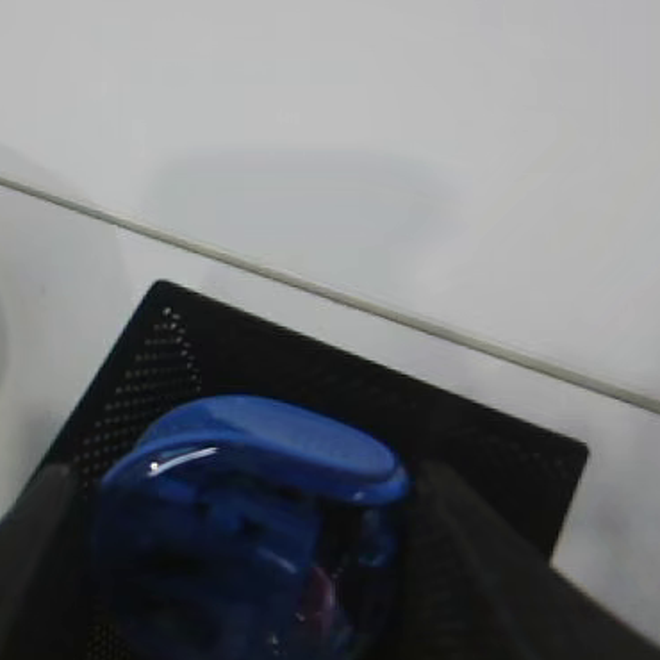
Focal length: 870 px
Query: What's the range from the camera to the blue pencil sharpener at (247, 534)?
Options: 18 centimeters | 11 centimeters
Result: 11 centimeters
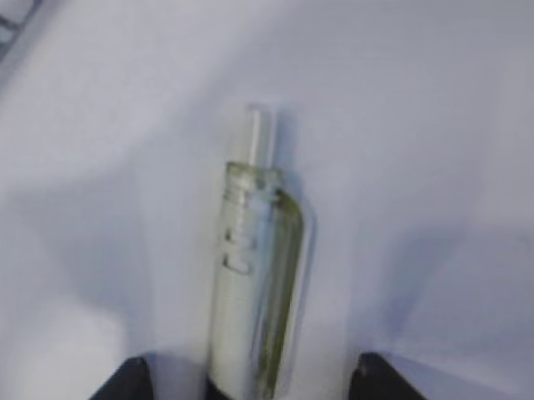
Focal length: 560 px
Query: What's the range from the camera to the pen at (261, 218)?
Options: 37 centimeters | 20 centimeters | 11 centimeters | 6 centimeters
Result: 11 centimeters
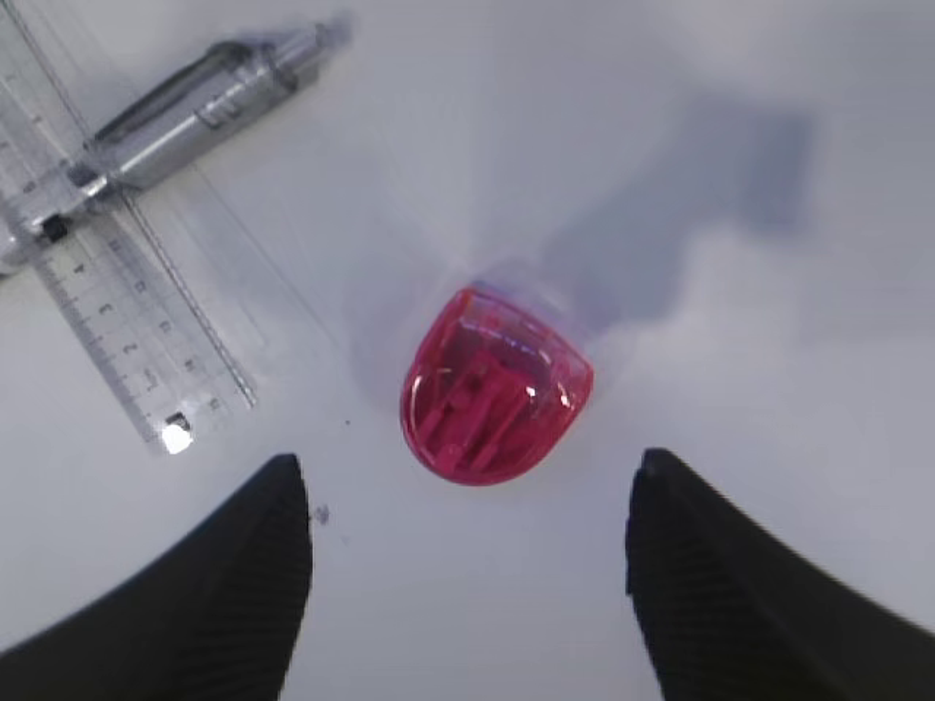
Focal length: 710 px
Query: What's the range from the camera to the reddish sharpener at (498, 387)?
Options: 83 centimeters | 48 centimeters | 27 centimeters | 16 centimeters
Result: 16 centimeters
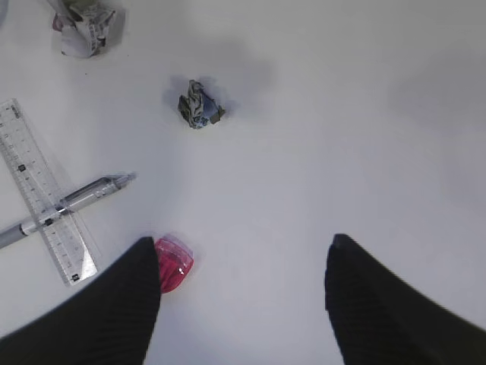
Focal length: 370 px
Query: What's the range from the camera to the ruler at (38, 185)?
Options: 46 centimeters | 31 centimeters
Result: 31 centimeters
